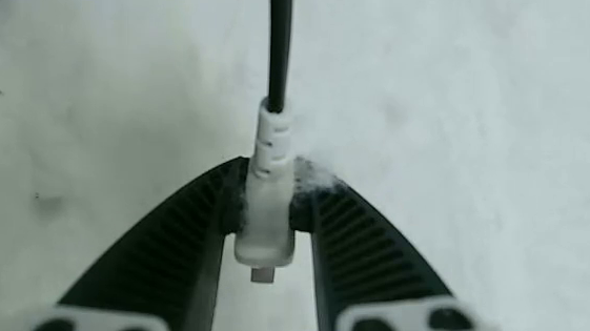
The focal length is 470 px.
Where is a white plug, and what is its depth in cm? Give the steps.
Position in the image: (266, 239)
Endpoints: (245, 184), (293, 184)
Size in pixels = 293 - 245 = 48 px
Actual size: about 1.2 cm
Distance from the camera = focal length * actual size / size in pixels = 470 * 1.2 / 48 = 11.8 cm
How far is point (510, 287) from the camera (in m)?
0.160
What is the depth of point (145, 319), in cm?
7.5
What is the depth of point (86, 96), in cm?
17.0
